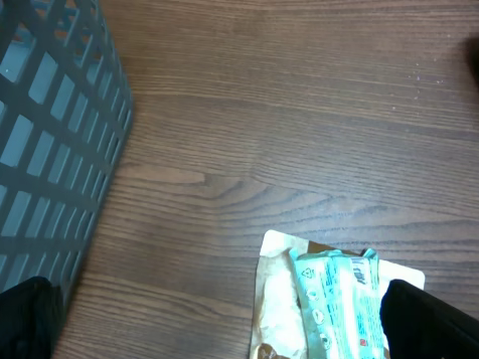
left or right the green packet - right
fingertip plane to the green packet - 14.8 centimetres
